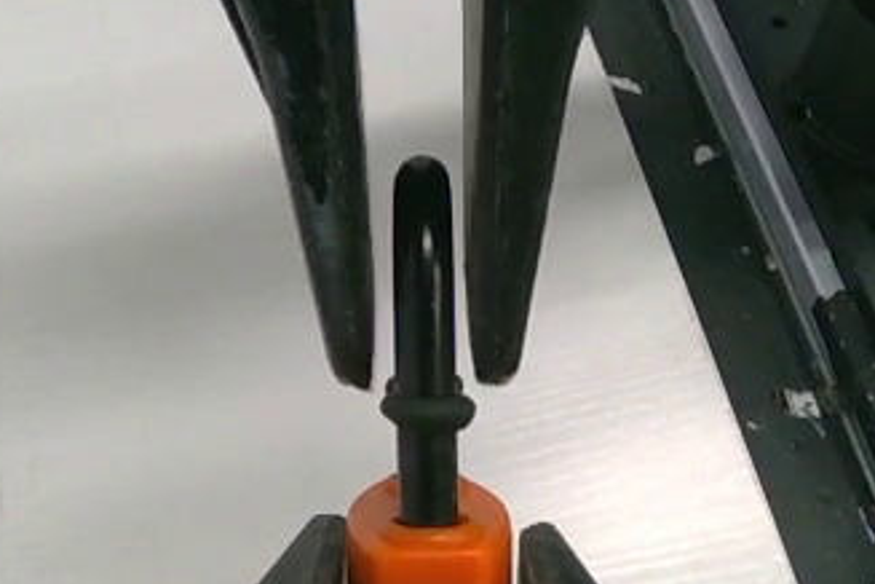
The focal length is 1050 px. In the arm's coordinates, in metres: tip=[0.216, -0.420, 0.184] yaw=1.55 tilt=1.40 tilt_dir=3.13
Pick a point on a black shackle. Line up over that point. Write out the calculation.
Black shackle: pixel (421, 290)
Going straight down, the gripper lands at: (431, 542)
Offset right in the image ≈ 0.001 m
Offset up in the image ≈ 0.012 m
Image right, in the arm's axes = (cos(yaw), sin(yaw)) = (cos(1.55), sin(1.55)) = (0.021, 1.000)
Image up, in the arm's axes = (-sin(yaw), cos(yaw)) = (-1.000, 0.021)
Move = offset right × image right + offset up × image up = 0.001 × (0.021, 1.000) + 0.012 × (-1.000, 0.021) = (-0.012, 0.001) m
Goal = tip + move = (0.216, -0.420) + (-0.012, 0.001) = (0.204, -0.419) m
Length of the move = √((-0.012)² + 0.001²) = 0.012 m
Already lined up (within 0.02 m)? 0.012 < 0.02, so yes
